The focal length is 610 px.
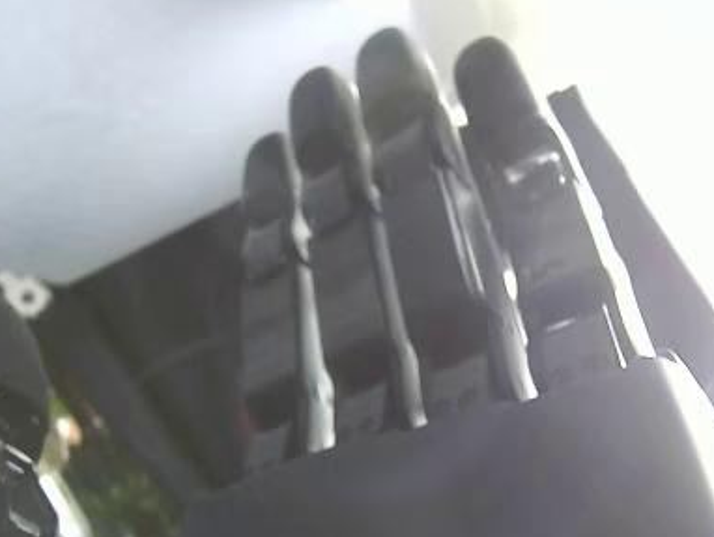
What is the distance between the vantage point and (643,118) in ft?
2.102

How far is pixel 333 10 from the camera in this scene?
47.5cm

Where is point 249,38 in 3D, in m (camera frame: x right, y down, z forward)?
(-0.075, -0.159, 0.450)

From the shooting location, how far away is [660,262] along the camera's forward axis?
689mm

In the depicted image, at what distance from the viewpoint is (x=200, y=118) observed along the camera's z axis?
529 millimetres

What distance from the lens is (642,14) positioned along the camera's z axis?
0.594 metres

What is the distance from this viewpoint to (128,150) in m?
0.514

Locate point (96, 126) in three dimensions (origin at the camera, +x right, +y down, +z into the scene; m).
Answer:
(-0.186, -0.100, 0.450)

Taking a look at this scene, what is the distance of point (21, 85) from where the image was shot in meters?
0.362

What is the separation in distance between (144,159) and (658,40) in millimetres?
480

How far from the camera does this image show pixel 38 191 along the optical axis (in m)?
0.495

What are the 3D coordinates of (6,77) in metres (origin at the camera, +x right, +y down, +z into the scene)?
(-0.192, -0.104, 0.348)

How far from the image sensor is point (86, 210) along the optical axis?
22.89 inches
